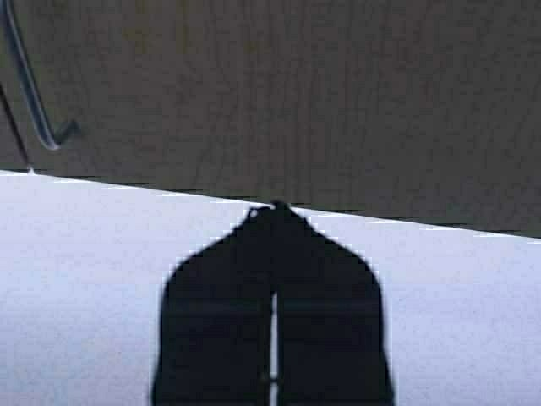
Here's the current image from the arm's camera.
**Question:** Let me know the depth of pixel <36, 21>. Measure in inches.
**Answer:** 11.1 inches

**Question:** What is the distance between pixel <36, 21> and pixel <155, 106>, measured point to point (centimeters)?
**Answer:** 7.4 centimeters

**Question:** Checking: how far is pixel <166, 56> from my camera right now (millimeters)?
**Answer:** 286 millimeters

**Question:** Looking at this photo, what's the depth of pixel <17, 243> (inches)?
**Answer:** 25.2 inches

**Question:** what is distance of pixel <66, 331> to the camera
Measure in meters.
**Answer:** 0.561 meters

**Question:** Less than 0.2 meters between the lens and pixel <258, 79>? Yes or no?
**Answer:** no

